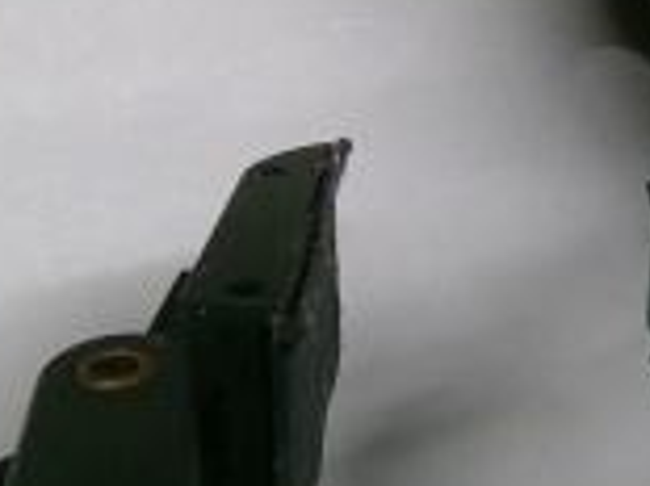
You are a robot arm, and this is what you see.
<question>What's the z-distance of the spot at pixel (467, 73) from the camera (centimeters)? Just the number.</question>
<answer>16.7</answer>
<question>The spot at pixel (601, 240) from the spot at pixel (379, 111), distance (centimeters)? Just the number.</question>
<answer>4.4</answer>
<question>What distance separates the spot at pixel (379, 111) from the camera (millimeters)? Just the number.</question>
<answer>158</answer>
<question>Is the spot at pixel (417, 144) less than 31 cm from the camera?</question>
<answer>Yes</answer>
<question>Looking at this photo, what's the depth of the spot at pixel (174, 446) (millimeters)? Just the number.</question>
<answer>64</answer>
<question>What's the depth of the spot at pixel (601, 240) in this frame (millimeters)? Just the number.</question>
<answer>151</answer>
